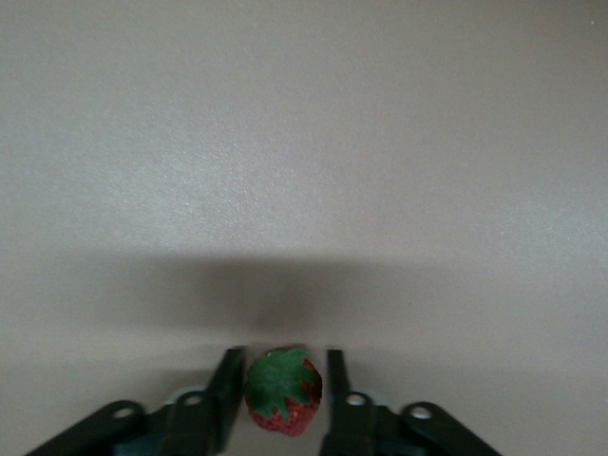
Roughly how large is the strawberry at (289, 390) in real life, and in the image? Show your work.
True size ≈ 3.0 cm
Edge pixels: (246, 380), (320, 398)
Size in pixels = √((320 - 246)² + (398 - 380)²) = 76 px
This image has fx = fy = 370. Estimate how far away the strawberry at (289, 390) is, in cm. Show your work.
Depth = focal length · true size / size in pixels = 370 · 3.0 / 76 = 14.6 cm
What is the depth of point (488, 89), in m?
0.180
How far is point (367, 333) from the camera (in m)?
0.169
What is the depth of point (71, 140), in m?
0.152
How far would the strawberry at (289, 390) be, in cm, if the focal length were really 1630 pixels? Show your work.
Depth = focal length · true size / size in pixels = 1630 · 3.0 / 76 = 64.3 cm
